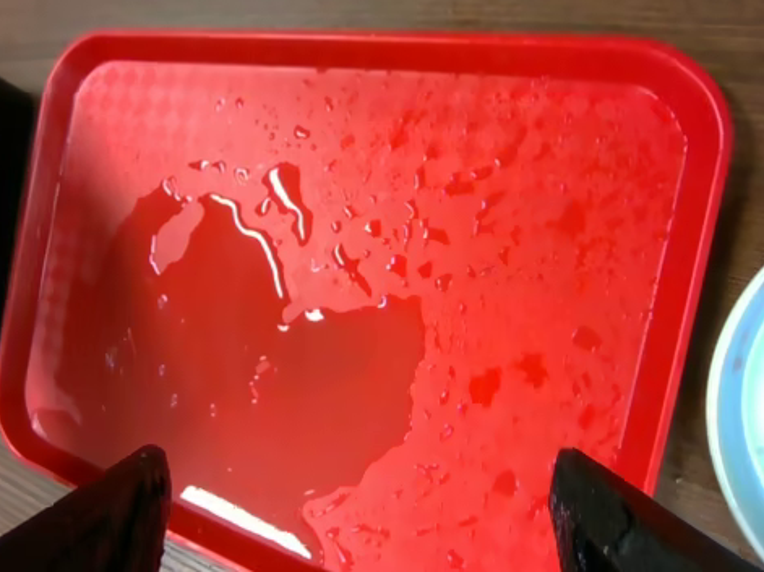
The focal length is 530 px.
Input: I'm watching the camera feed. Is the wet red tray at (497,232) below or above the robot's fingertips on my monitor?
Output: above
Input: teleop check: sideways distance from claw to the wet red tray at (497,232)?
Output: right by 6.5 cm
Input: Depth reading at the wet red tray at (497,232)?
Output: 25.6 cm
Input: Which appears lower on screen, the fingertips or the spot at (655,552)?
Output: the spot at (655,552)
